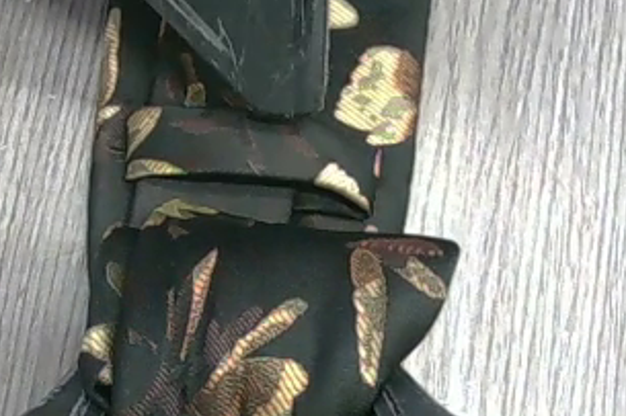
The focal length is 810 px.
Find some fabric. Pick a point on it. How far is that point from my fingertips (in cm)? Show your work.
Where the fingertips would meet: pixel (244, 361), depth ≈ 14.9 cm
Fabric: pixel (263, 289), depth ≈ 12.3 cm
Ahead = object depth - fingertip depth = 12.3 - 14.9 = -2.6 cm
Right of the fingertips ≈ 0.4 cm
Down from the fingertips ≈ -1.4 cm
Total distance = √(ahead² + right² + down²) = √((-2.6)² + 0.4² + (-1.4)²) = 3.0 cm
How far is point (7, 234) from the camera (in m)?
0.162
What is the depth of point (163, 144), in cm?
15.6
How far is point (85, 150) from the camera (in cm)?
16.6
